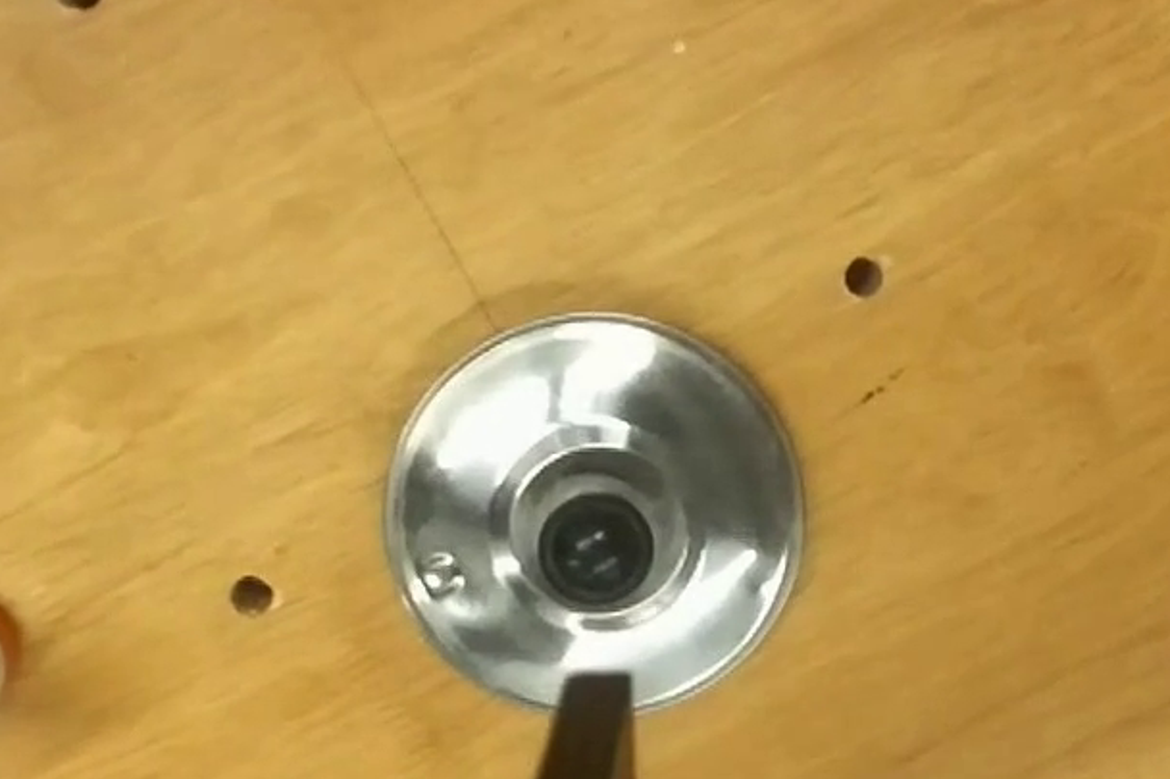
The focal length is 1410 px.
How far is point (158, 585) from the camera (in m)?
0.32
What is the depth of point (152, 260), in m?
0.30
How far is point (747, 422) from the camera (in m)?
0.32
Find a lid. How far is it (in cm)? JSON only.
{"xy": [728, 501], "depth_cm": 31.9}
